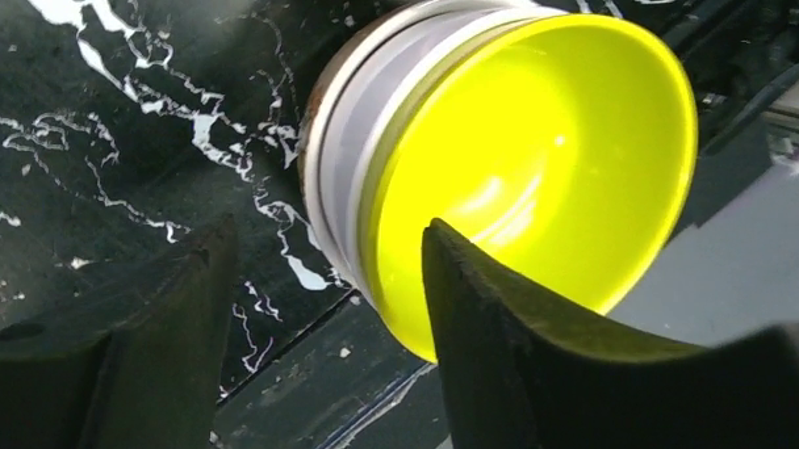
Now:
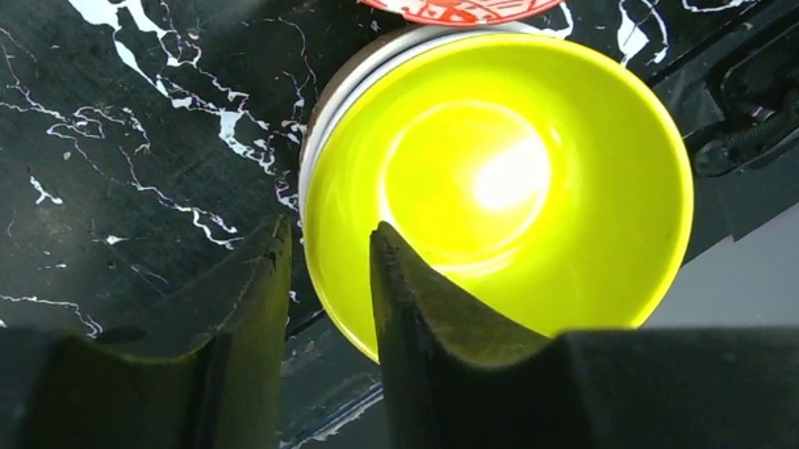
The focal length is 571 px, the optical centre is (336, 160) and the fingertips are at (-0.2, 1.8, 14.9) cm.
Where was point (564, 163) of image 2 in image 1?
[569, 141]
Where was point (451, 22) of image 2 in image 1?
out of view
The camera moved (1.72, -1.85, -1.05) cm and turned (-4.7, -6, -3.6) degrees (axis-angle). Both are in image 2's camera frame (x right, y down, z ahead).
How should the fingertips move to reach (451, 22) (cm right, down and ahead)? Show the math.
In image 1: out of view, so can't triangulate
Depth by eye ≈ 16.0 cm
Right of the camera = (x − centre x) × depth ÷ focal length = (451 − 336) × 16.0 ÷ 571 = 3.2 cm
Down from the camera = (y − centre y) × depth ÷ focal length = (22 − 160) × 16.0 ÷ 571 = -3.9 cm
From the fingertips = (right, down, depth) − fingertips = (3.2, -3.9, 16.0) − (-0.2, 1.8, 14.9) = (3.4, -5.7, 1.1) cm
Between the fingers? no
